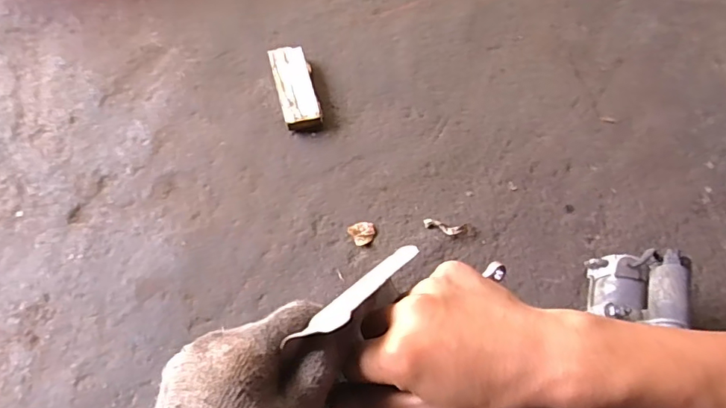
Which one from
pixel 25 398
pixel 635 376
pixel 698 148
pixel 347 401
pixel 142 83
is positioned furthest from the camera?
pixel 142 83

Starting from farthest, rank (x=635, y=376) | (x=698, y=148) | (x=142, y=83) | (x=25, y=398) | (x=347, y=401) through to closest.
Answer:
1. (x=142, y=83)
2. (x=698, y=148)
3. (x=25, y=398)
4. (x=347, y=401)
5. (x=635, y=376)

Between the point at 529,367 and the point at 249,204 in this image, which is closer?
the point at 529,367

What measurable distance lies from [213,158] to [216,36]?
0.824 feet

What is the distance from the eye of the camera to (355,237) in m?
0.804

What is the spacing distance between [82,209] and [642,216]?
2.942ft

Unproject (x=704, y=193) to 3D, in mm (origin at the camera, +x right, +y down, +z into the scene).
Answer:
(563, -17, 790)

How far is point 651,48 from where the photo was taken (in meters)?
0.917

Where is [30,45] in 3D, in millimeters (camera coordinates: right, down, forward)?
(-582, -275, 982)

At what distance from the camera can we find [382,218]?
80.3 cm

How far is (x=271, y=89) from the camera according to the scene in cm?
92.3

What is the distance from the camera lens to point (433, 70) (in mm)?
911

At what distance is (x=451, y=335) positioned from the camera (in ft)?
0.831

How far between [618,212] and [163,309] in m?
0.725

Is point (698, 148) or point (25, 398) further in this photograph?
point (698, 148)

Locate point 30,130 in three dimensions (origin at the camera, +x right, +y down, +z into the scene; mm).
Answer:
(-546, -116, 908)

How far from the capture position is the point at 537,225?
2.600 feet

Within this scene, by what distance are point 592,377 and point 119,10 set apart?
41.30 inches

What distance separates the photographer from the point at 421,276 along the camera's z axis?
766 millimetres

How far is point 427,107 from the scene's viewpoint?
89.4 centimetres

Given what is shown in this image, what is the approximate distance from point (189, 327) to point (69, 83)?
1.636 ft

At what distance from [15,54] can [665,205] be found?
1.146 metres

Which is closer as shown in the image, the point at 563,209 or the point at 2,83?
the point at 563,209
